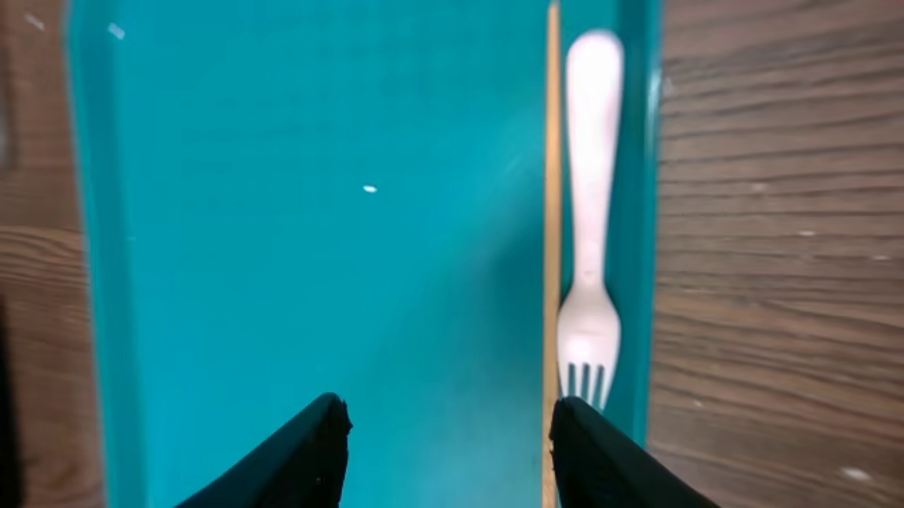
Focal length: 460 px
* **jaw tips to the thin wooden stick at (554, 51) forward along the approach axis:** 14 centimetres
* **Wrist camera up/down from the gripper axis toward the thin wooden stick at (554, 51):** Up
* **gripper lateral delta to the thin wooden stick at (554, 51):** Right: 4 centimetres
